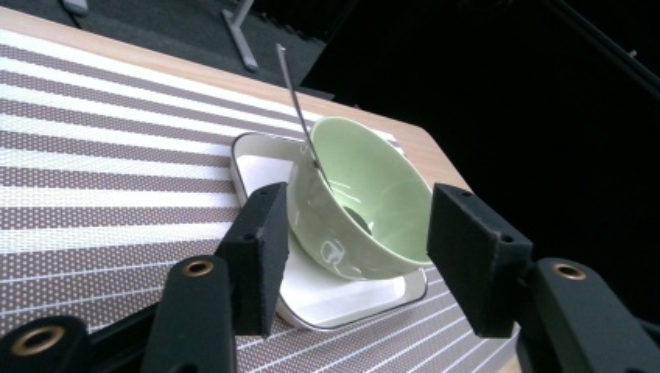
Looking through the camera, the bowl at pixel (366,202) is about 29.0 cm away.
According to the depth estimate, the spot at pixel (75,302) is 14.2 cm from the camera.
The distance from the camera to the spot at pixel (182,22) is 163.1 cm.
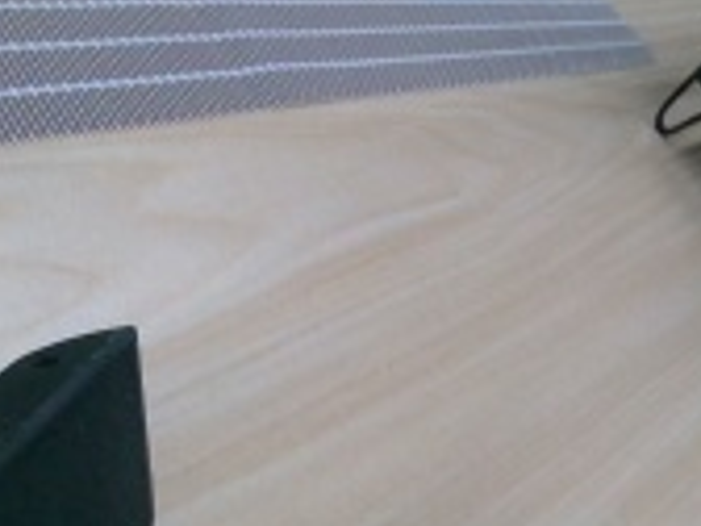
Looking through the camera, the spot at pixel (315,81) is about 25.5 cm away.
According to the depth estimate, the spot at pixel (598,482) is 21.3 cm from the camera.
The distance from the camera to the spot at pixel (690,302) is 28.4 cm.
